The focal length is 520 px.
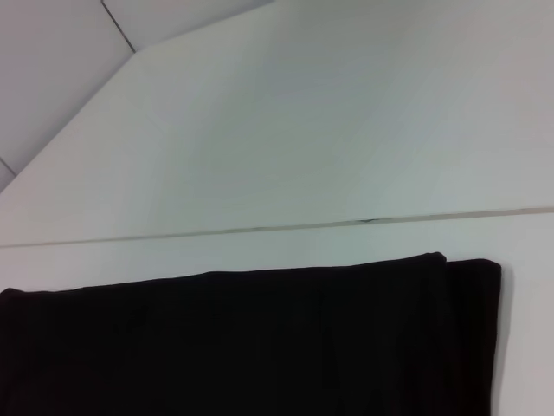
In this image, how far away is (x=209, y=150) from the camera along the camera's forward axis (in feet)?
2.172

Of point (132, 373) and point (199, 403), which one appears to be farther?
point (132, 373)

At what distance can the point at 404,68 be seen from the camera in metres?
0.591

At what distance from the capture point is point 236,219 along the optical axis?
0.521 m

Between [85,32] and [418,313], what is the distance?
0.981m

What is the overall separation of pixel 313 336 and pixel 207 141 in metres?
0.385

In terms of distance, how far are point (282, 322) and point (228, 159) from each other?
0.282 meters

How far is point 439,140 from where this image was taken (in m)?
0.468

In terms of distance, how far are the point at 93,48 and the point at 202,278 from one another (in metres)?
0.798

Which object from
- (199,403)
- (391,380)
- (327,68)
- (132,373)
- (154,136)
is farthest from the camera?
(154,136)

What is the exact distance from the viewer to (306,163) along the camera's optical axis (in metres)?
0.538

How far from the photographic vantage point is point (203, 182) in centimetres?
60.7

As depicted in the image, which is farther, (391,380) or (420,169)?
(420,169)

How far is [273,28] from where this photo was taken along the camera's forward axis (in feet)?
2.914

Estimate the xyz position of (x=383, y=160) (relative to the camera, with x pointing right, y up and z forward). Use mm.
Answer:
(94, 45, 484)

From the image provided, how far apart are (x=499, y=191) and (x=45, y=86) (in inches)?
35.18

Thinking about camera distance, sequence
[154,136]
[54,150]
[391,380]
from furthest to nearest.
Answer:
[54,150] → [154,136] → [391,380]

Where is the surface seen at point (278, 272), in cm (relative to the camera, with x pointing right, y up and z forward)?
(-0.3, -5.2, 43.1)

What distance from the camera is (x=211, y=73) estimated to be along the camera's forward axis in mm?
866

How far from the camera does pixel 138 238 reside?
58.1cm

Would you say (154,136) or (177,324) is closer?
(177,324)

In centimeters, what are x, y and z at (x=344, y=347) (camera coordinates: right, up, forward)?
(4.1, -9.0, 34.3)

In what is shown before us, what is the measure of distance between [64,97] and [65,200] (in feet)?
1.225
